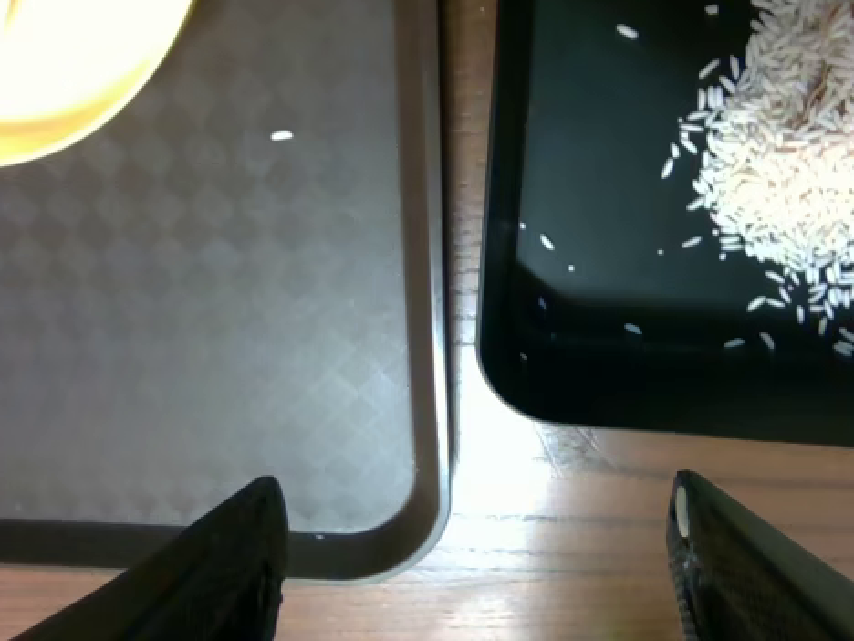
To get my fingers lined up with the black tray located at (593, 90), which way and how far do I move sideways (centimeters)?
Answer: Seen from the wrist camera, the black tray located at (593, 90) is offset from the fingertips by 3.8 centimeters to the right.
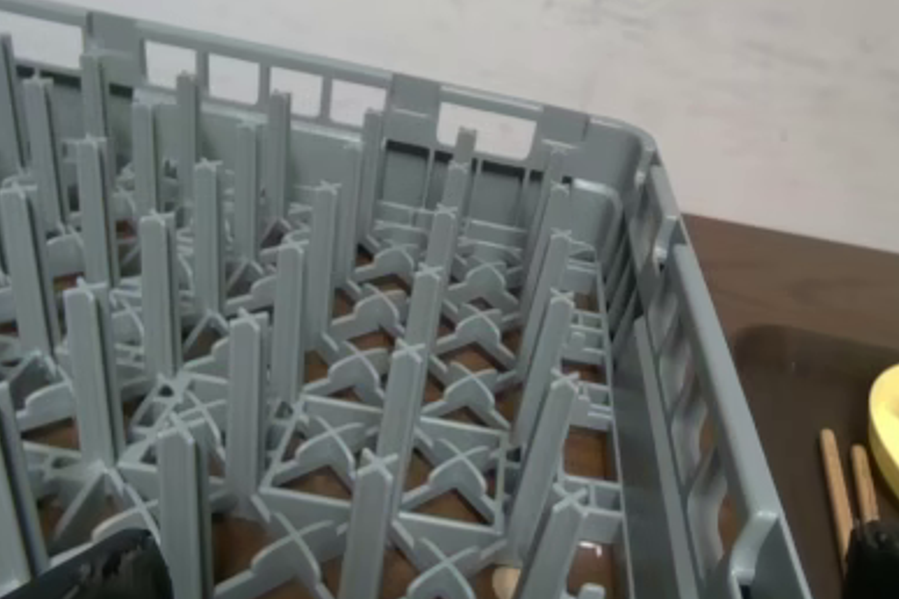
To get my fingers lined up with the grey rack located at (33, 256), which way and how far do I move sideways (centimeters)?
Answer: Seen from the wrist camera, the grey rack located at (33, 256) is offset from the fingertips by 19.6 centimeters to the left.
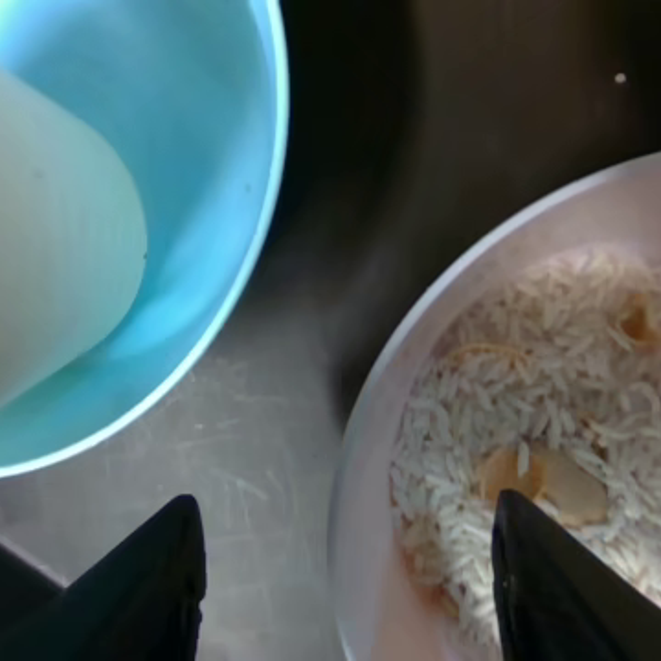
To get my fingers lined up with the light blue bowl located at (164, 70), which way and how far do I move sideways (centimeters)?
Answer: Seen from the wrist camera, the light blue bowl located at (164, 70) is offset from the fingertips by 3.9 centimeters to the left.
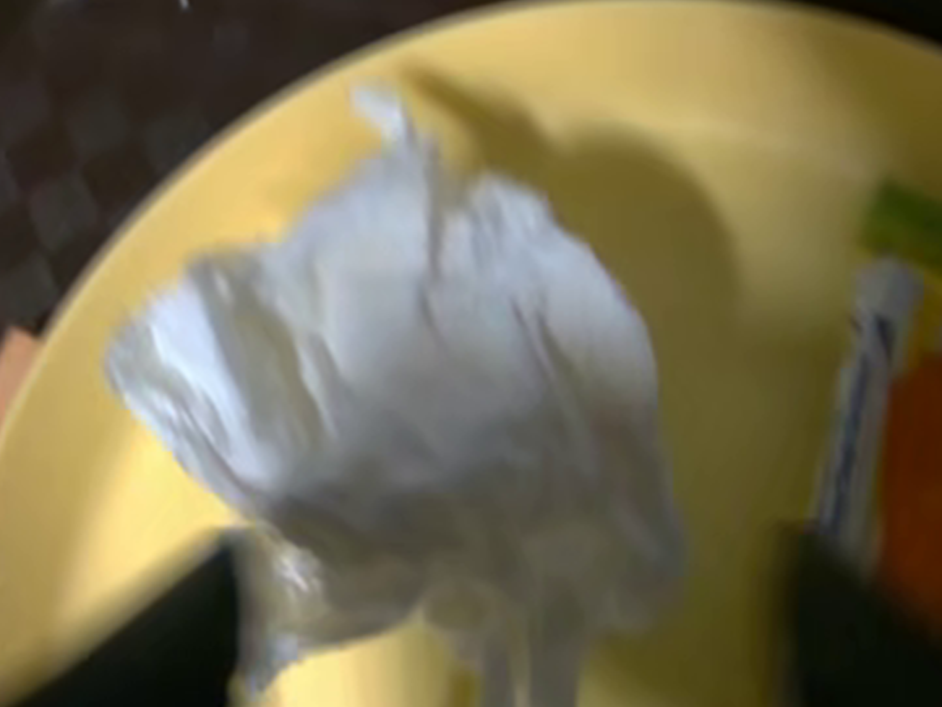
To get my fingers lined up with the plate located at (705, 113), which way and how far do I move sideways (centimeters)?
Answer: Seen from the wrist camera, the plate located at (705, 113) is offset from the fingertips by 3.2 centimeters to the right.
